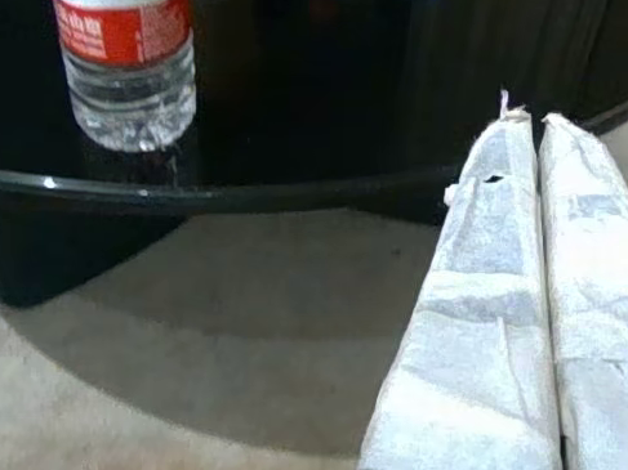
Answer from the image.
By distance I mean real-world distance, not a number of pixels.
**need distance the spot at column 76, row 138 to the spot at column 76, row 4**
9.6 cm.

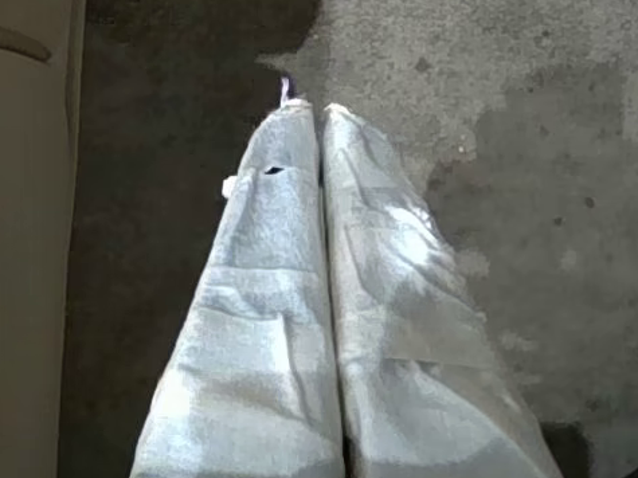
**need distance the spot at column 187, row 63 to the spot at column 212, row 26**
3.0 cm.

